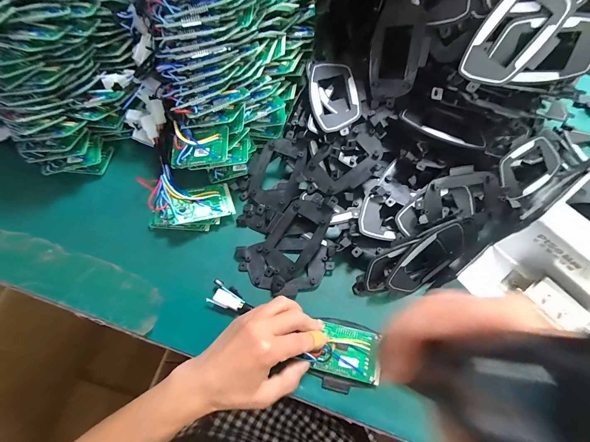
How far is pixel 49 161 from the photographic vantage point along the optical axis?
0.409 m

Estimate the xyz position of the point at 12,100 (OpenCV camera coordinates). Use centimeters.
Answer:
(-34.1, -14.5, 35.6)

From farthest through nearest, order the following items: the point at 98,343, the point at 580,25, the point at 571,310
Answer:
the point at 98,343 > the point at 580,25 > the point at 571,310

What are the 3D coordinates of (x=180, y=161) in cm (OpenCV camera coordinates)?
(-14.1, -7.2, 36.2)

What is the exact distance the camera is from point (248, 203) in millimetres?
406

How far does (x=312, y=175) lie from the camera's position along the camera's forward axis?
37.9 centimetres

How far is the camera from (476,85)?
12.41 inches

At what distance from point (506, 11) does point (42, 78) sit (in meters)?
0.513

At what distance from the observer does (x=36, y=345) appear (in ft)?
2.440

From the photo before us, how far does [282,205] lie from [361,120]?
0.148m

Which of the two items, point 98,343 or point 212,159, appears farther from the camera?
point 98,343

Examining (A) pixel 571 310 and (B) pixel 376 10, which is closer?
(A) pixel 571 310

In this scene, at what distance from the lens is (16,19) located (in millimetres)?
313

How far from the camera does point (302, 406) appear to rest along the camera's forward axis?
0.449 meters

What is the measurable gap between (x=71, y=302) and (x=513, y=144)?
0.569m

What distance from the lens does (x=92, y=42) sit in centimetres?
38.3

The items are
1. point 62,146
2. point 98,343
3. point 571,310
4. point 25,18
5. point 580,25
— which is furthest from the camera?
point 98,343

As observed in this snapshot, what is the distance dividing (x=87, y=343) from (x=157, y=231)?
666mm

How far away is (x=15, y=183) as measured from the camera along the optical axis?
0.548 meters

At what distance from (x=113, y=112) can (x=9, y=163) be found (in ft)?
0.893

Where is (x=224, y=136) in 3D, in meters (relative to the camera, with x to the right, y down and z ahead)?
(-0.085, -0.102, 0.356)

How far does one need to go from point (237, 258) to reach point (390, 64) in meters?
0.304

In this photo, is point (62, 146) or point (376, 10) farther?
point (62, 146)
